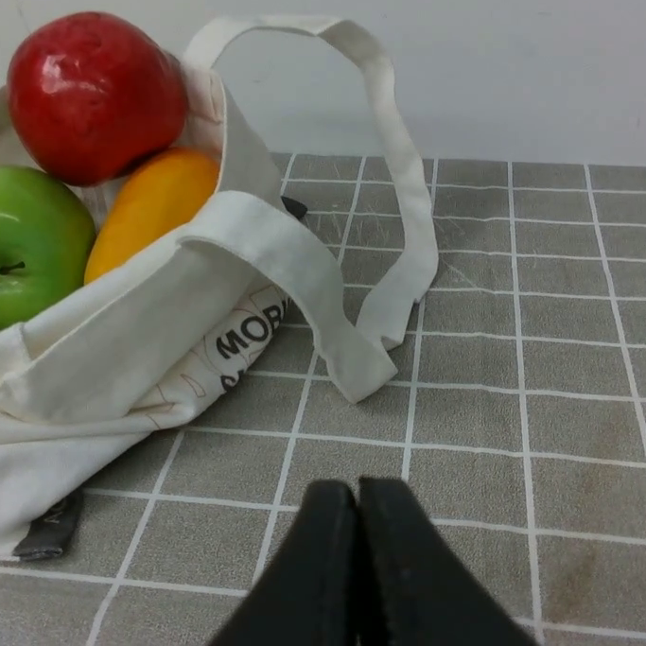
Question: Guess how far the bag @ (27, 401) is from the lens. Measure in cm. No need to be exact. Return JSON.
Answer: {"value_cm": 32}

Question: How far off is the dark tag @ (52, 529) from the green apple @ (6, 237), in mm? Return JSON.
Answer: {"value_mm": 137}

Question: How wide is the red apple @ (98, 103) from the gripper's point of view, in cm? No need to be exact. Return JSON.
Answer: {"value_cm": 8}

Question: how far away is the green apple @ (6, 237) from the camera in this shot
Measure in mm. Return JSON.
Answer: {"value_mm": 381}

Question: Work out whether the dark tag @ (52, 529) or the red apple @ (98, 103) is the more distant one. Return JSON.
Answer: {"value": "red apple"}

